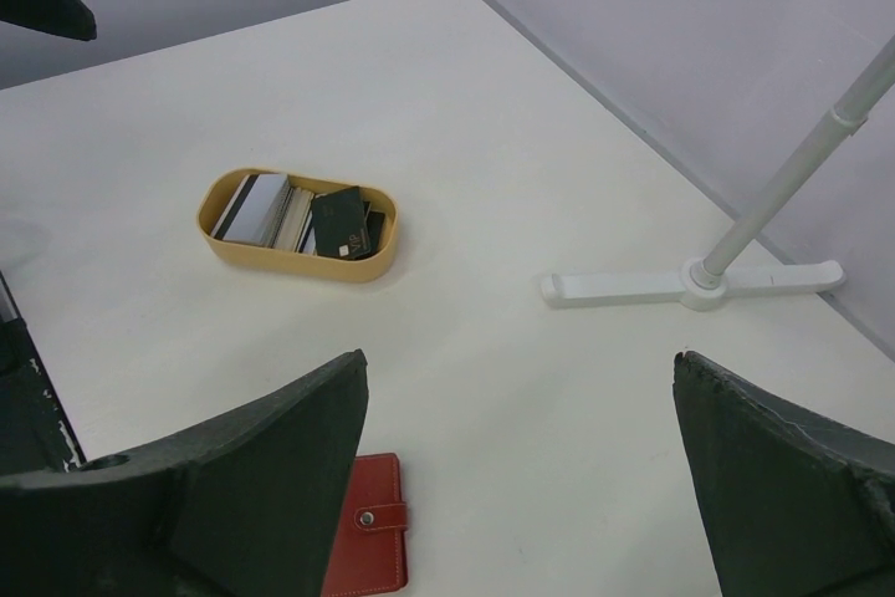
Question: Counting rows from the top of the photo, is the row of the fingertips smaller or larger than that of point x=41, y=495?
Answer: smaller

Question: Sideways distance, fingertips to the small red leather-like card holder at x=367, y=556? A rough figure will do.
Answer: 12 cm to the left

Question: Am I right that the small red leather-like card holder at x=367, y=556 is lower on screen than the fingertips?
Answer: yes

